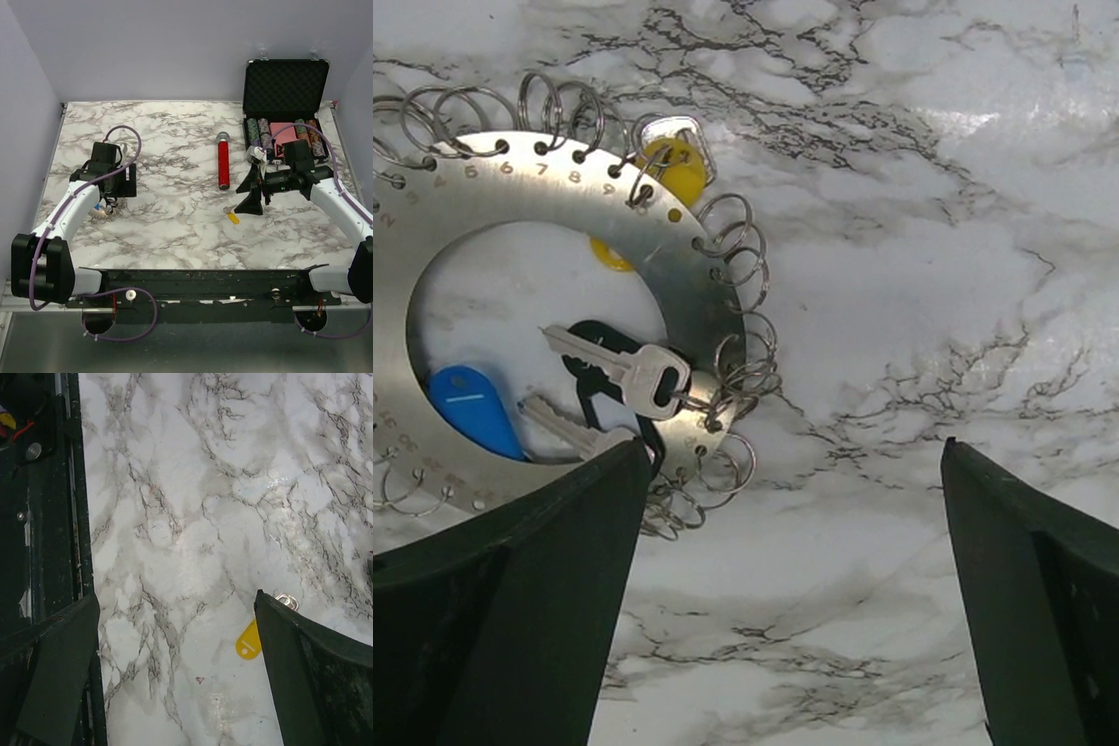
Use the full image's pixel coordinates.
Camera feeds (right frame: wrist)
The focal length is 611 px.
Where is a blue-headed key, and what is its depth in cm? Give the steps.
Pixel: (471, 407)
Edges: (440, 372), (527, 459)
Apparent size = sqrt((527 - 440)**2 + (459 - 372)**2) = 123 px
Actual size ~ 4.1 cm
Depth = focal length * actual size / apparent size = 611 * 4.1 / 123 = 20.4 cm
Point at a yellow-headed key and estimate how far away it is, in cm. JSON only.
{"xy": [668, 170], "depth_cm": 19.7}
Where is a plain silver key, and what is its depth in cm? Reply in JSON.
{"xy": [631, 371], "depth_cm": 21.2}
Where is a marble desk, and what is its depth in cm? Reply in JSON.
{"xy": [1018, 233], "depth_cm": 21.8}
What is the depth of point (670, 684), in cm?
26.7
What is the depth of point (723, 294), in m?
0.210
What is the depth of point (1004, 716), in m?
0.104
